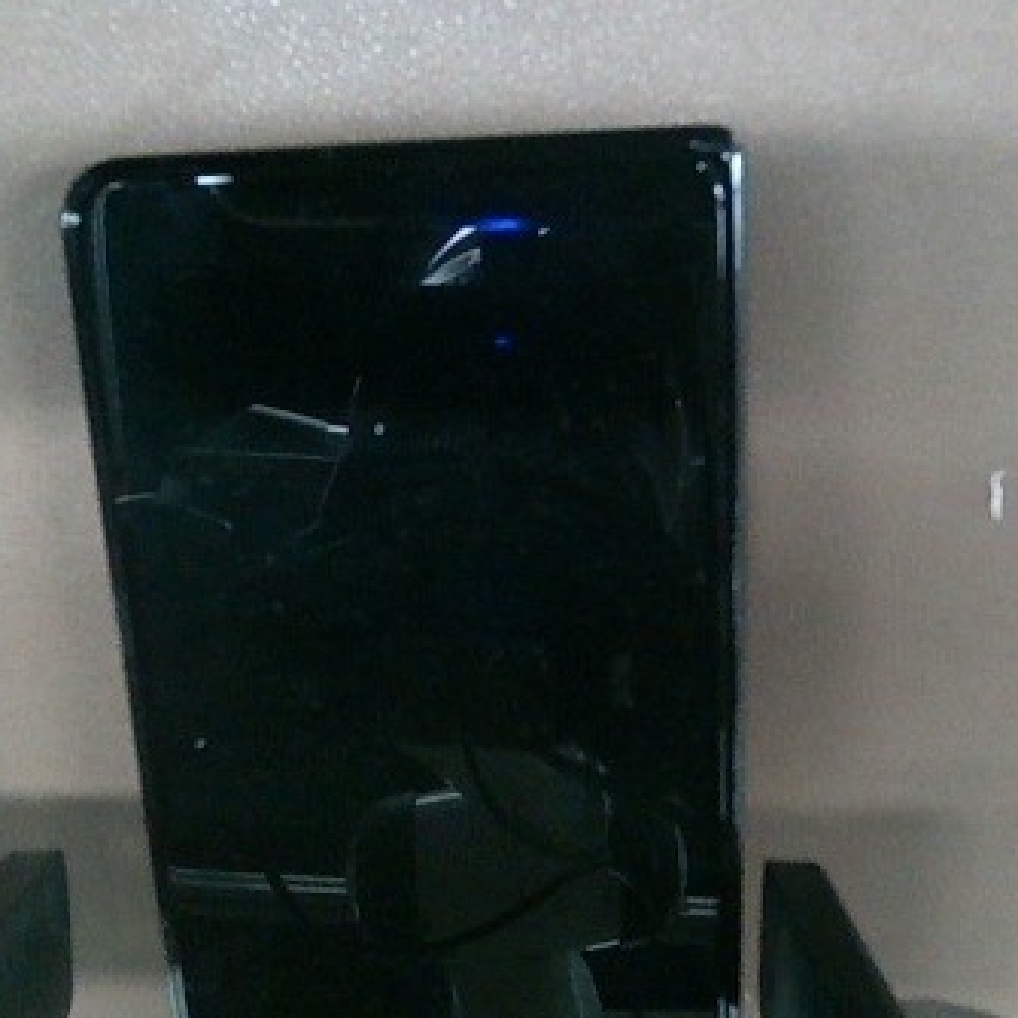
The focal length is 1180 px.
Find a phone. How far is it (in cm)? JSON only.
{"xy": [411, 387], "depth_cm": 12.2}
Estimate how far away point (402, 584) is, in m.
0.128
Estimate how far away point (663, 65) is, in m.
0.127
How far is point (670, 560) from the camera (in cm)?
12.7
